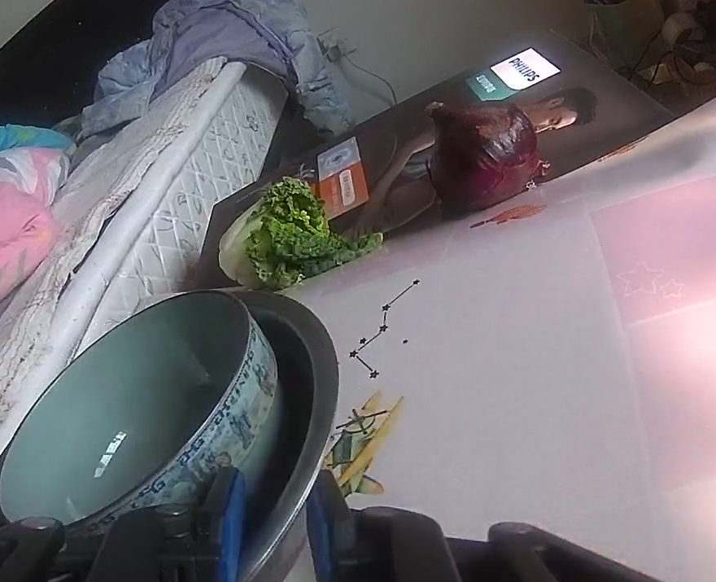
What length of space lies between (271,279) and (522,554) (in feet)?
1.675

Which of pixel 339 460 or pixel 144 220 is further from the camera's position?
pixel 144 220

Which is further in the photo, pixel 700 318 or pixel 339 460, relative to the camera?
pixel 339 460

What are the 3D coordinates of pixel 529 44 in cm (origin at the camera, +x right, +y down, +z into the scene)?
(24.7, -34.5, 78.4)

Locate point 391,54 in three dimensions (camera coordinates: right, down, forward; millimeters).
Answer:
(122, -745, 1829)

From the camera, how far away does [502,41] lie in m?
1.768

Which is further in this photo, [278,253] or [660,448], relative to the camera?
[278,253]

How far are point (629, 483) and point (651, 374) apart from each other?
61 mm

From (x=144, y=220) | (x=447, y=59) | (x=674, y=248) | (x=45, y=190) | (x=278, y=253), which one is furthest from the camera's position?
(x=447, y=59)

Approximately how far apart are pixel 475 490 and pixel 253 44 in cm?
137.8

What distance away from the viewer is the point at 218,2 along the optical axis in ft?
4.949

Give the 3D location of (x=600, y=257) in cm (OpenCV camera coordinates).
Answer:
(15.3, -2.3, 36.2)

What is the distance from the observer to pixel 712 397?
25.4 centimetres

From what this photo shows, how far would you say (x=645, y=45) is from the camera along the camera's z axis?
1369 mm

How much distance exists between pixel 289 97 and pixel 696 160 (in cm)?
148.2

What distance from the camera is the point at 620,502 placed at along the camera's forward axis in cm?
24.3

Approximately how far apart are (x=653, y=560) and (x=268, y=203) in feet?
1.609

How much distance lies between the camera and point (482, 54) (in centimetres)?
179.1

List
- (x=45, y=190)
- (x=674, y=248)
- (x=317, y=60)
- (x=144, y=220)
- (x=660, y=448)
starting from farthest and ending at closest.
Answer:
(x=317, y=60) → (x=45, y=190) → (x=144, y=220) → (x=674, y=248) → (x=660, y=448)

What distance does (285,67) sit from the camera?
1.466 m

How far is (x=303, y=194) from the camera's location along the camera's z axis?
605mm

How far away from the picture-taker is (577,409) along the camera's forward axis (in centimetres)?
29.2

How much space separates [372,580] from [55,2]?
210.5cm
